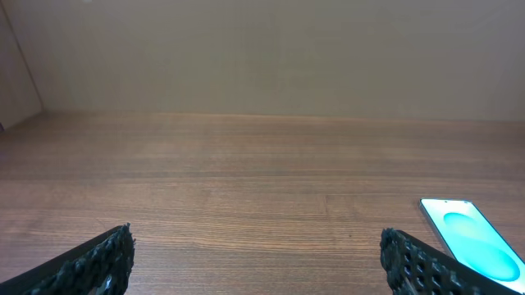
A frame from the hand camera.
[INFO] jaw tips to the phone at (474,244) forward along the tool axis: 6 inches.
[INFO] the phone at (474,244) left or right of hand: Right.
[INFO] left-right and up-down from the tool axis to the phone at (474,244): Right 10 inches; down 6 inches.
